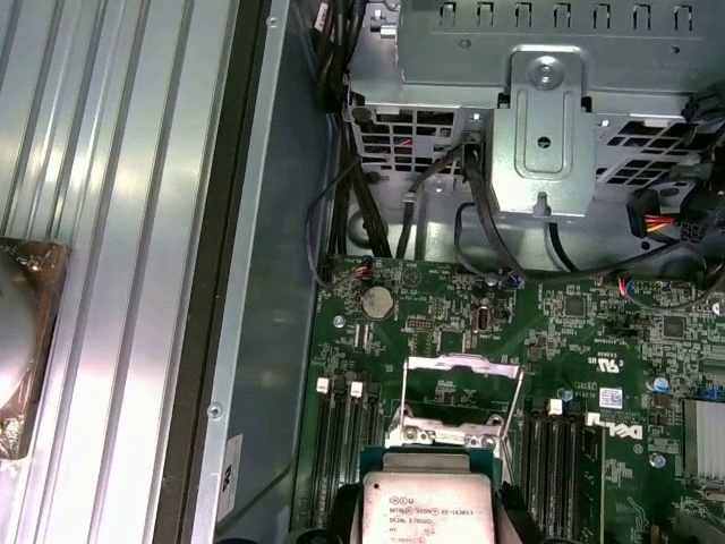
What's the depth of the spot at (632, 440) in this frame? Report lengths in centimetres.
27.0 cm
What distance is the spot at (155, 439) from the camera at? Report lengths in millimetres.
314 mm
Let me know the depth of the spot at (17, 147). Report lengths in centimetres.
33.4 cm
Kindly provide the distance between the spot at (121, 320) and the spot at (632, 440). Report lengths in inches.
13.7 in
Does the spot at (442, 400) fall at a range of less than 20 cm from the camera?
no
